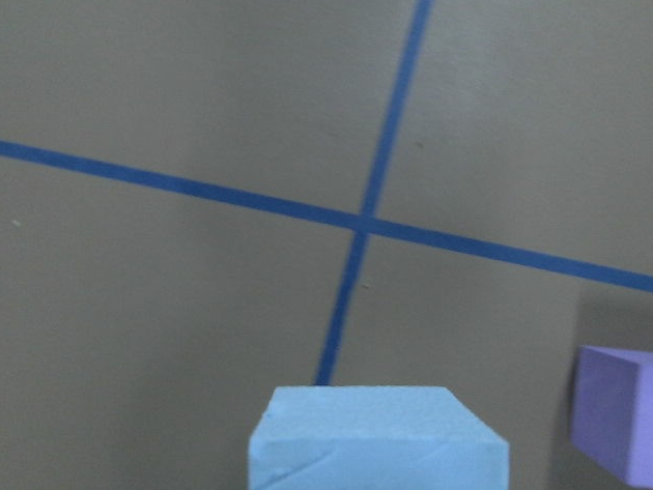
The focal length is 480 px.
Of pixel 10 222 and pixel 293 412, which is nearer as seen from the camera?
pixel 293 412

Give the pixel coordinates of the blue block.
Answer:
[376,437]

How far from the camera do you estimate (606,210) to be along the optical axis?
0.961 feet

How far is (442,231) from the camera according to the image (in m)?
0.294

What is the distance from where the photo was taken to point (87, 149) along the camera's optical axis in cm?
29.8

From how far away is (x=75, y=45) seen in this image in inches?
11.86

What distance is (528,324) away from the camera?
0.952 ft

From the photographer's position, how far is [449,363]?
29.0cm

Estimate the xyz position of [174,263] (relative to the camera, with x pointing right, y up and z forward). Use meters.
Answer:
(-0.093, -0.011, 0.293)

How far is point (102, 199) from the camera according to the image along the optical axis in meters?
0.295

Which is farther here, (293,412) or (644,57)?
(644,57)

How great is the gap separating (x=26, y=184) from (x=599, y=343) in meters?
0.365

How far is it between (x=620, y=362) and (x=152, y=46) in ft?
1.064

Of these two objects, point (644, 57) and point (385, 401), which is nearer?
point (385, 401)

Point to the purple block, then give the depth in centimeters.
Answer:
(615, 426), 24.2 centimeters

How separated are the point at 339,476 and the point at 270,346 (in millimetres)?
191

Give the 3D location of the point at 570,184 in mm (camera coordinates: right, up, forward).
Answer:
(150, 37, 294)

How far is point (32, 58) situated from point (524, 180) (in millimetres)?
319

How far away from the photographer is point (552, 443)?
0.287 m
